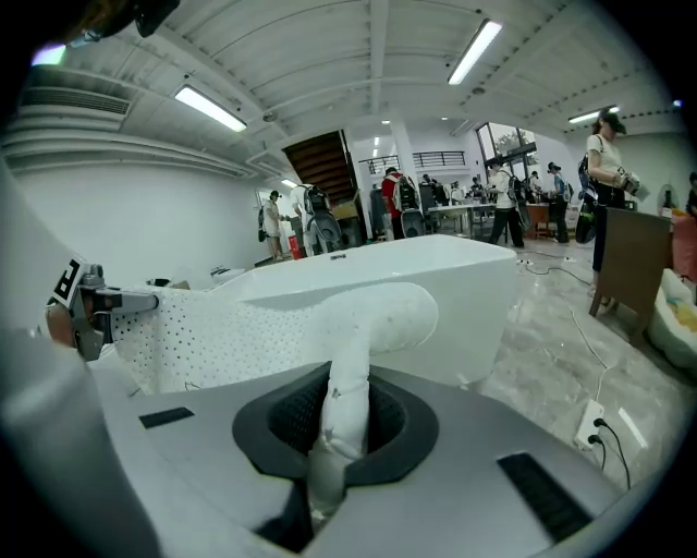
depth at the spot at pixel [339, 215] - 9.3 ft
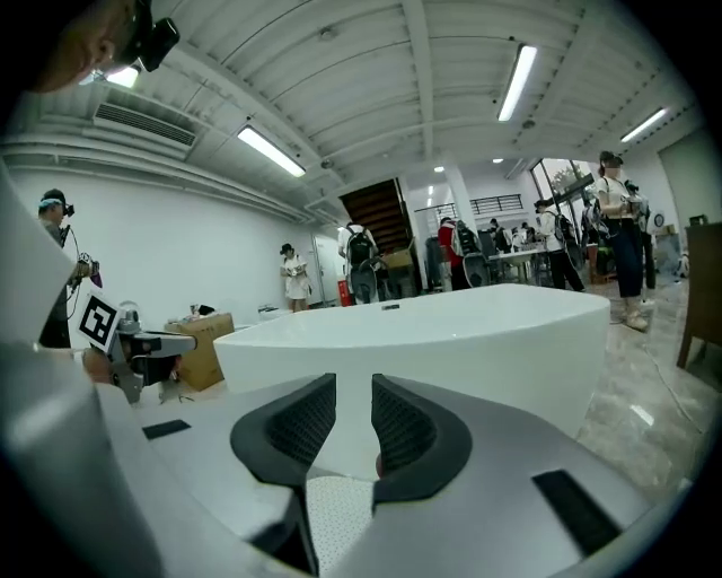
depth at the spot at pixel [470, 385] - 1.0 ft
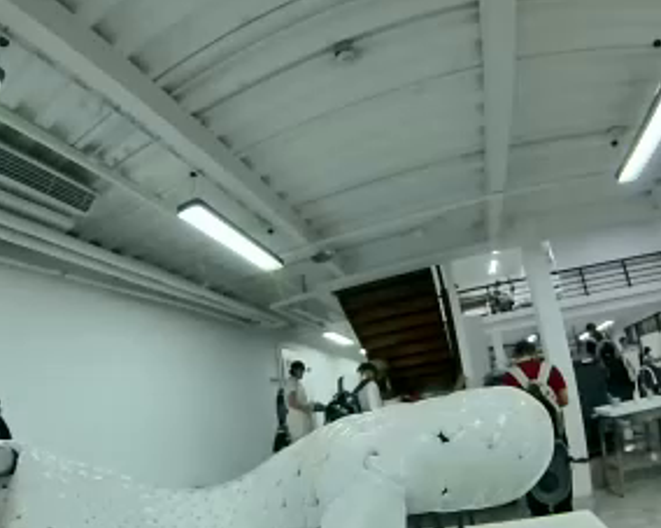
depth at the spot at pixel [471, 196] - 10.3 ft
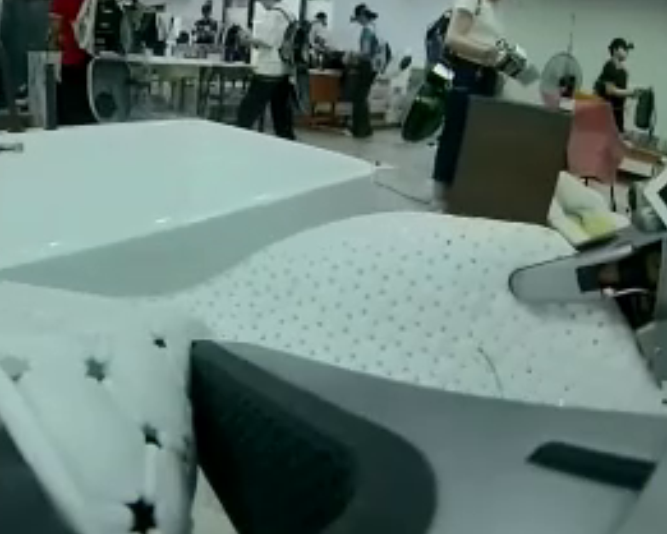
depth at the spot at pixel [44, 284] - 1.1 ft
